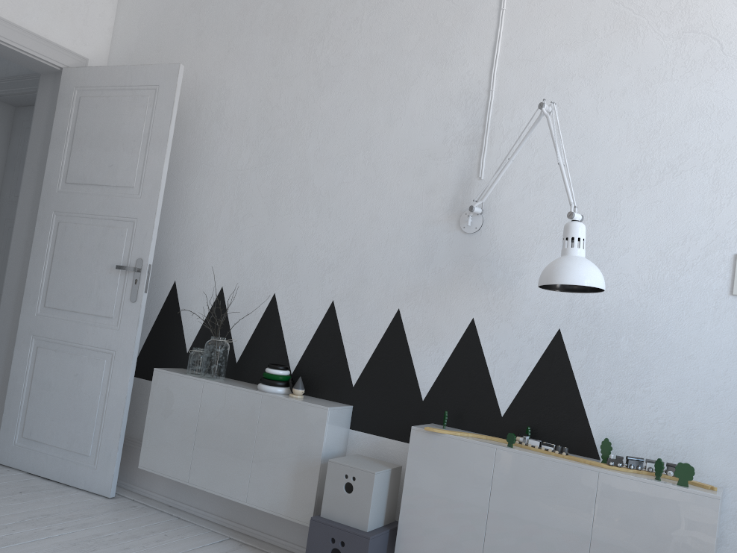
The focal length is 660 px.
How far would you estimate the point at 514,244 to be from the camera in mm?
2410

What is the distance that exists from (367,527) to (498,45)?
6.02ft

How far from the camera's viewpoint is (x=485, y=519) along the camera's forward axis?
2150mm

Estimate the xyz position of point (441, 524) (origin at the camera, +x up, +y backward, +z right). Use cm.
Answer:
(-84, -222, 25)

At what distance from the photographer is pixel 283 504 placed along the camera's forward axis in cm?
256

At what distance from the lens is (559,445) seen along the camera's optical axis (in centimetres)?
224

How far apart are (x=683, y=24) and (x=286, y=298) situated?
183 cm

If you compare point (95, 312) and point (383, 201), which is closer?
point (383, 201)

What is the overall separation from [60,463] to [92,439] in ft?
0.75

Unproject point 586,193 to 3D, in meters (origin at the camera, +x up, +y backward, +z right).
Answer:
(0.29, -2.30, 0.76)

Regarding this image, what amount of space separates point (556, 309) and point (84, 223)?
7.61 feet

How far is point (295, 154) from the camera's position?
9.79 feet

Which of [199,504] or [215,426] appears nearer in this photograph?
[215,426]

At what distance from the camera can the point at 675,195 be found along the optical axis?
2158mm

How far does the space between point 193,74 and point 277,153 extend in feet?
2.49

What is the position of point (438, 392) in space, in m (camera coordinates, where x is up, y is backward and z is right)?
(-0.44, -2.48, 0.26)

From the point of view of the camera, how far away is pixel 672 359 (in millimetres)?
2096

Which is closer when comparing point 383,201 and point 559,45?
point 559,45

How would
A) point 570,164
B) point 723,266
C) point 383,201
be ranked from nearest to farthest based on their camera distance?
point 723,266 → point 570,164 → point 383,201

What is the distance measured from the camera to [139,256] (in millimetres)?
3125

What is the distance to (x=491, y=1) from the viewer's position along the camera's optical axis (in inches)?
102

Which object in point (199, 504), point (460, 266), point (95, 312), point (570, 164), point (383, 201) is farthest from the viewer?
point (95, 312)

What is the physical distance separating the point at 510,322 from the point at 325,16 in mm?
1639
